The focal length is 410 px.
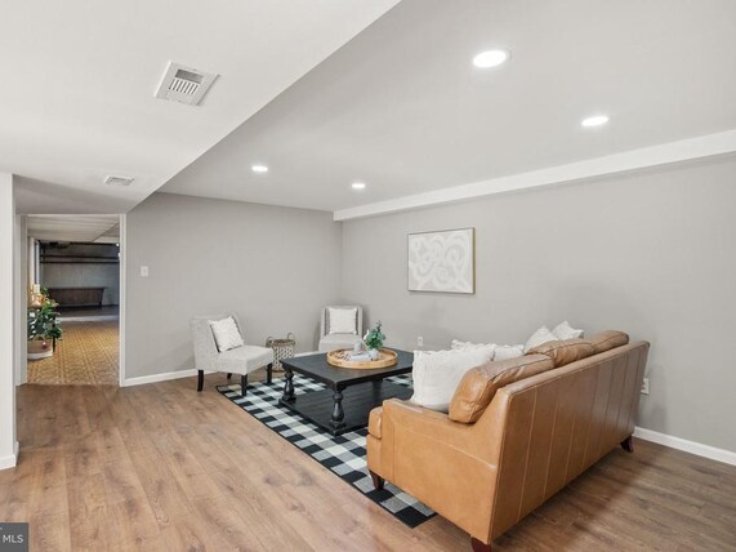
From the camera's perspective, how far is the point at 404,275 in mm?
5446

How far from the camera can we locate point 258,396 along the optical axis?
13.8 feet

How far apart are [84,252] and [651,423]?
15413 mm

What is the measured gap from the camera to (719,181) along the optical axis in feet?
9.90

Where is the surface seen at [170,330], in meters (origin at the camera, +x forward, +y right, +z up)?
(4.84, -2.39, -0.66)

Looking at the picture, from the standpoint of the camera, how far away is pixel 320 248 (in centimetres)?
619

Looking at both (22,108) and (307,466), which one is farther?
(307,466)

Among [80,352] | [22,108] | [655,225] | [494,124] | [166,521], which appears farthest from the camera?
[80,352]

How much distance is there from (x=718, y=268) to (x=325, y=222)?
4.58 m

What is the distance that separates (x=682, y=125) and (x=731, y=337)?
1520mm

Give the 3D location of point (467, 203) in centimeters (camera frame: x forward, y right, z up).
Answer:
(467, 111, 82)

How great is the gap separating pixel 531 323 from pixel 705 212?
1.62 meters

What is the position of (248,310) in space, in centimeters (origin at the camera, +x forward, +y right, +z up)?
(546, -163, -46)

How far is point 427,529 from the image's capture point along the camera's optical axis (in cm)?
211

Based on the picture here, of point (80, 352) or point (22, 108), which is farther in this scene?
point (80, 352)

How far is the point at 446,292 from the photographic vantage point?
4.91 metres

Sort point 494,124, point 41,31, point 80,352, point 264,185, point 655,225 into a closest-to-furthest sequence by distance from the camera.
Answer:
1. point 41,31
2. point 494,124
3. point 655,225
4. point 264,185
5. point 80,352

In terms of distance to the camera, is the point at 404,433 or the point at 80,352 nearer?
the point at 404,433

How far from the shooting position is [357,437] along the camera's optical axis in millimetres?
3220

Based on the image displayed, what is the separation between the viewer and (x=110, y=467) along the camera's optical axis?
2670mm

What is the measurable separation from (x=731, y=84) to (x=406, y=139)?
1.78m

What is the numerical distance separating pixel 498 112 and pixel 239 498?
2763mm

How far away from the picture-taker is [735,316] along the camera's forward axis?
296 cm
